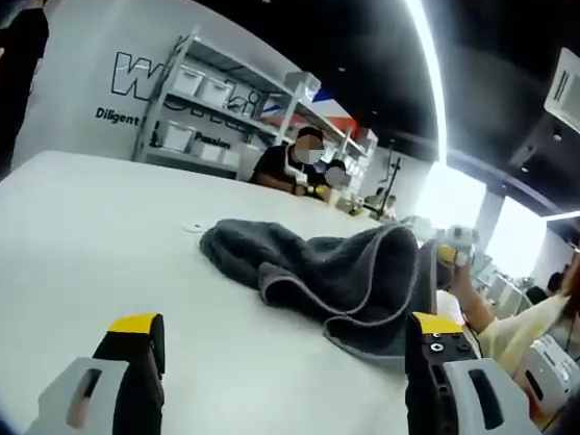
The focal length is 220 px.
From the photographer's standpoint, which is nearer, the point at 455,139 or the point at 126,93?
the point at 126,93

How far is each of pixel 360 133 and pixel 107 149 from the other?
5.16 metres

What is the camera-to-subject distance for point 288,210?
871 mm

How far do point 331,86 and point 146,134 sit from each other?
335.2 cm

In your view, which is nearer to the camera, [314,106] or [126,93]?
[126,93]

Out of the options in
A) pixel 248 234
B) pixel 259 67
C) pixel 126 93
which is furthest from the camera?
pixel 259 67

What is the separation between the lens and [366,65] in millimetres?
2498

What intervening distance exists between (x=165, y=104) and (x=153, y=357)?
105.40 inches

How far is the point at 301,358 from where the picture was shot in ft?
0.61

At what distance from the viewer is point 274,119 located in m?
3.15

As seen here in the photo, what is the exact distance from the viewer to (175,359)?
5.17 inches

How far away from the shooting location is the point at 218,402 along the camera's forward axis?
0.364ft

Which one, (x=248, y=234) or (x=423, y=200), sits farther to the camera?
(x=423, y=200)

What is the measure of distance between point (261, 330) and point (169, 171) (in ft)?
2.62

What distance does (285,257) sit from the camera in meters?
0.30

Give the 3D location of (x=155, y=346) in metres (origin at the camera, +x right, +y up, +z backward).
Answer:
(-0.060, -0.058, -0.073)

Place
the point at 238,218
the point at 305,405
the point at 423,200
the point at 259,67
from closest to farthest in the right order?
the point at 305,405, the point at 238,218, the point at 259,67, the point at 423,200

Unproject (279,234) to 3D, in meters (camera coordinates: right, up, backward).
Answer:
(-0.015, -0.024, -0.314)

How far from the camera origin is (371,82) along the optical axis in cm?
295.2

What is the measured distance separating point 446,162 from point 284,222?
6113 mm

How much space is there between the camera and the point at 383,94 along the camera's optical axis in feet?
10.39

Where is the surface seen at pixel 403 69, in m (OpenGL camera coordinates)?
(1.586, 2.054, -2.243)

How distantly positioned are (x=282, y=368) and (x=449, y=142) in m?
5.33
